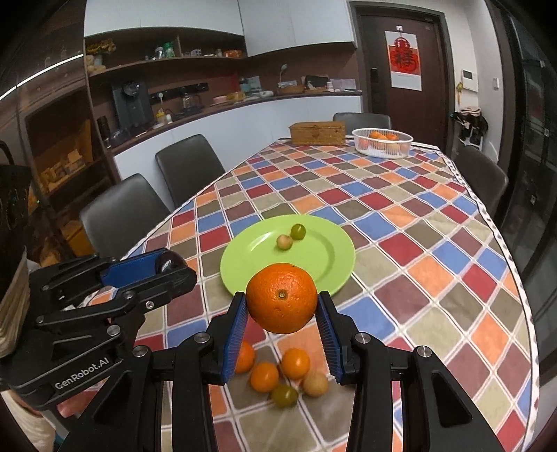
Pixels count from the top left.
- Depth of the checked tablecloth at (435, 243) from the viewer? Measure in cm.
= 33.5
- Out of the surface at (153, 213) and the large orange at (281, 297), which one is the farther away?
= surface at (153, 213)
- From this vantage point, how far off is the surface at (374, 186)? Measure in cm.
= 53.1
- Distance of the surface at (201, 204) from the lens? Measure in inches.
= 23.5
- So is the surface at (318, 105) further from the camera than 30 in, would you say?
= yes
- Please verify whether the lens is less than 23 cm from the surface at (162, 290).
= yes
